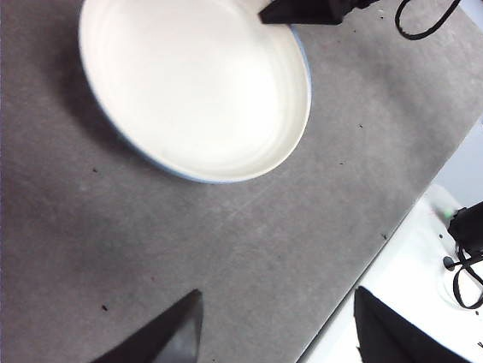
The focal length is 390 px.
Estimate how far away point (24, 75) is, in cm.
35.1
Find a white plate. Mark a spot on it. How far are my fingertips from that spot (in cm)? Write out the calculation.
Where the fingertips would meet: pixel (283, 299), depth ~ 12.3 cm
White plate: pixel (203, 86), depth ~ 38.4 cm
Ahead = object depth - fingertip depth = 38.4 - 12.3 = 26.1 cm
Right of the fingertips ~ -7.6 cm
Down from the fingertips ~ -14.8 cm
Total distance = sqrt(ahead**2 + right**2 + down**2) = sqrt(26.1**2 + (-7.6)**2 + (-14.8)**2) = 31.0 cm
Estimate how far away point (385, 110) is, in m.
0.583
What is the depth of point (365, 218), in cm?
47.7
